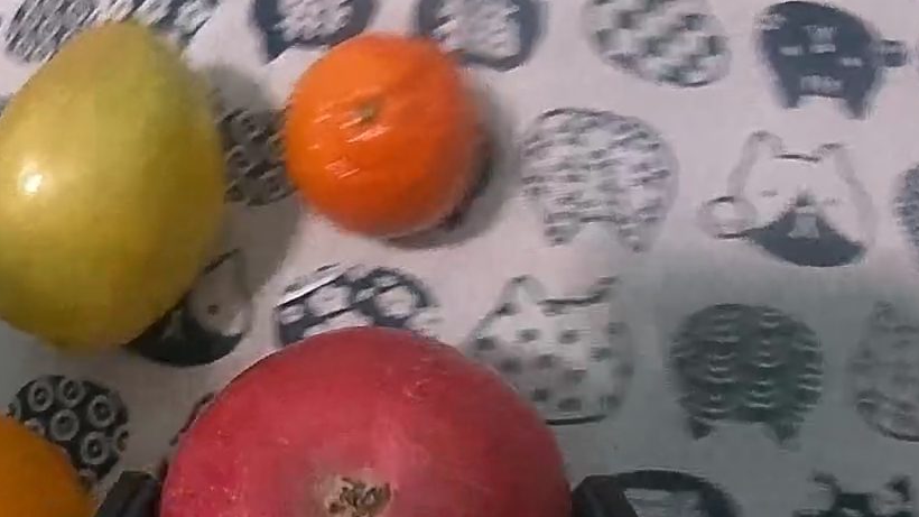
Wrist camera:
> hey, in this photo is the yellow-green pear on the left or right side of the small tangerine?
left
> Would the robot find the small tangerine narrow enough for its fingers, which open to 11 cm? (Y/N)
Y
